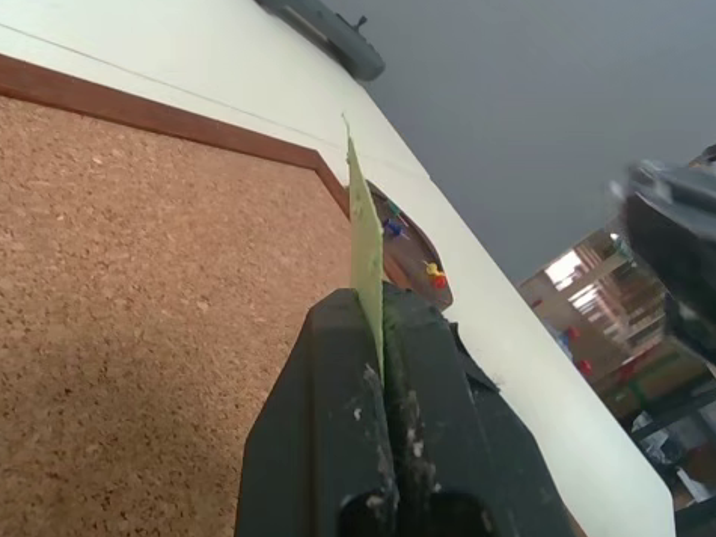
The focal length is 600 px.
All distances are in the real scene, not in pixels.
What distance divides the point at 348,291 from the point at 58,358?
74mm

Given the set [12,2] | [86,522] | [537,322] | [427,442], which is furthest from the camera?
[537,322]

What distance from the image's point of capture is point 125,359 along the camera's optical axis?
0.465ft

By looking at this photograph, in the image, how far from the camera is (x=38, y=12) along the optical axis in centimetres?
23.6

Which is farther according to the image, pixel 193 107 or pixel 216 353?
pixel 193 107

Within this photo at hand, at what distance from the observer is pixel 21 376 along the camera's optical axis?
0.383 ft

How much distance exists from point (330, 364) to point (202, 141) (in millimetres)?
200

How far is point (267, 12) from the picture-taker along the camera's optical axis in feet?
1.954

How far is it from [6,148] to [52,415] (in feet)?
0.261

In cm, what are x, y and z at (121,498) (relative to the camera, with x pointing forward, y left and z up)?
(11.8, 4.8, -4.7)

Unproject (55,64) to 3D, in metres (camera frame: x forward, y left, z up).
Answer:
(0.221, 0.119, 0.081)

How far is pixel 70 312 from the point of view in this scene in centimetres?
13.6

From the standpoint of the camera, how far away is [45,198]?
0.153 m

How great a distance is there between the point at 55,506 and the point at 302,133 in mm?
346

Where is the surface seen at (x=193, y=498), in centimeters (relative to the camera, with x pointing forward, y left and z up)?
(13.2, 3.7, -5.2)

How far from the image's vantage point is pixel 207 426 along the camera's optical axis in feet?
0.489

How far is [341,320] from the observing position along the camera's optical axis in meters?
0.078

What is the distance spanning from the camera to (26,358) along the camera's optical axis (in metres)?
0.120

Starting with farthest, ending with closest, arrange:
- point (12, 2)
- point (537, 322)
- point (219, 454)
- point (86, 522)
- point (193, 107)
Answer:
point (537, 322) > point (193, 107) > point (12, 2) > point (219, 454) > point (86, 522)

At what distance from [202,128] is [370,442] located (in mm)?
220

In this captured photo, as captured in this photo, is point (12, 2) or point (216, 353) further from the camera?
point (12, 2)

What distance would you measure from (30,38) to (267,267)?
0.428 feet
